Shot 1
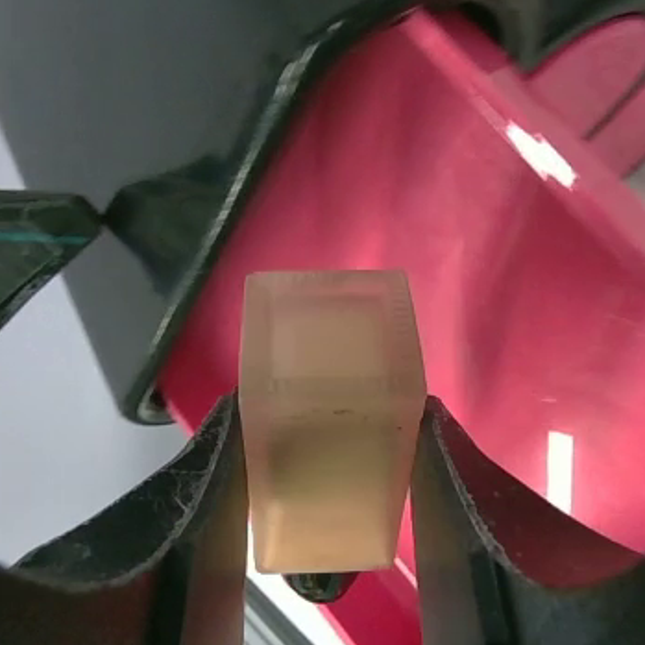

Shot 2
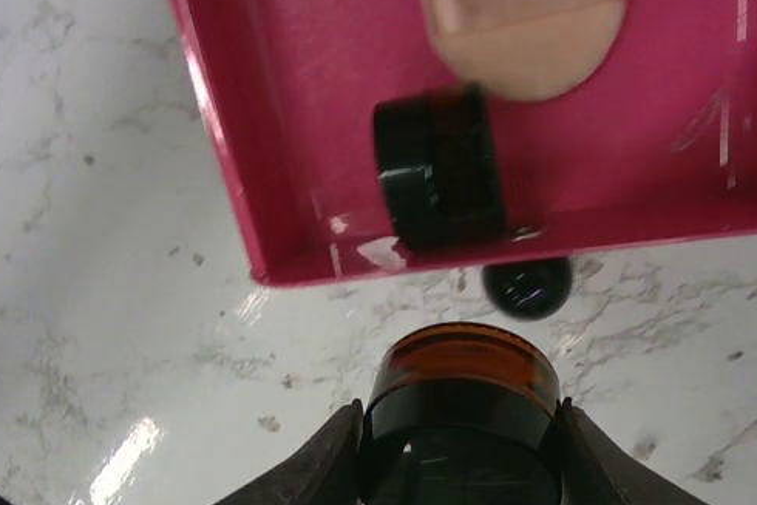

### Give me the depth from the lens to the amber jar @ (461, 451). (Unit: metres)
0.123

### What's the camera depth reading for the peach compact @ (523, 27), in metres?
0.173

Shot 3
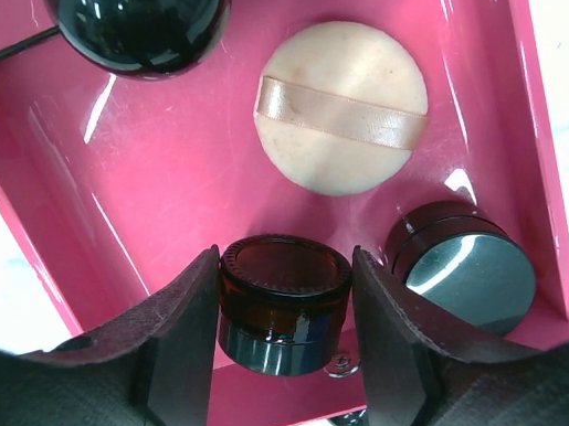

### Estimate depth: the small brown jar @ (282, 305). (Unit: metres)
0.125

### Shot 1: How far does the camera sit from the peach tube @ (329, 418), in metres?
0.119

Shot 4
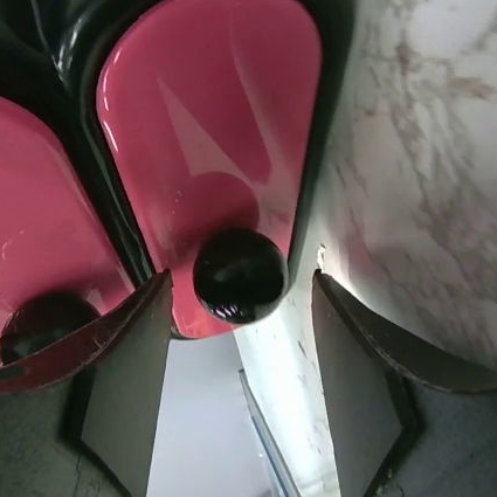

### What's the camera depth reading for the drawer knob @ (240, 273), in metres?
0.135

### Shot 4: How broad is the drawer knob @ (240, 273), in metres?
0.030

